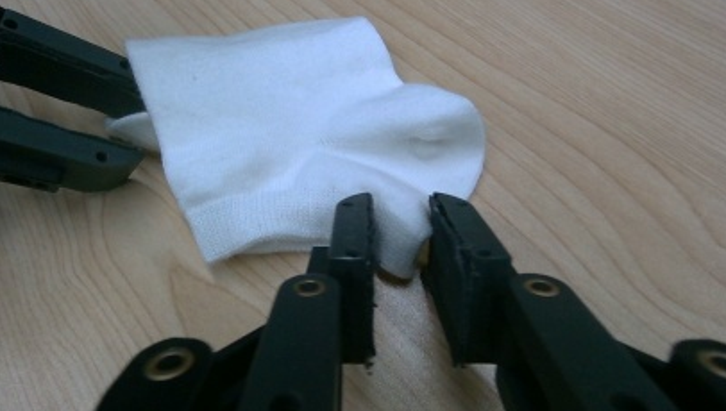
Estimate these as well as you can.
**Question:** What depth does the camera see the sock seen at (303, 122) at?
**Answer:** 4.0 inches

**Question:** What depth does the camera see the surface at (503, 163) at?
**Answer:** 4.9 inches

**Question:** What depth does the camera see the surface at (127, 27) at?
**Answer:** 6.7 inches

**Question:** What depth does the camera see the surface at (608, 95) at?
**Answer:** 5.3 inches

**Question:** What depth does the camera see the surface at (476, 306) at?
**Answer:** 2.7 inches

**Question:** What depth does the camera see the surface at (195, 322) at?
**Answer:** 4.2 inches

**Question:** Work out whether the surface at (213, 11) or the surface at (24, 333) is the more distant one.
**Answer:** the surface at (213, 11)

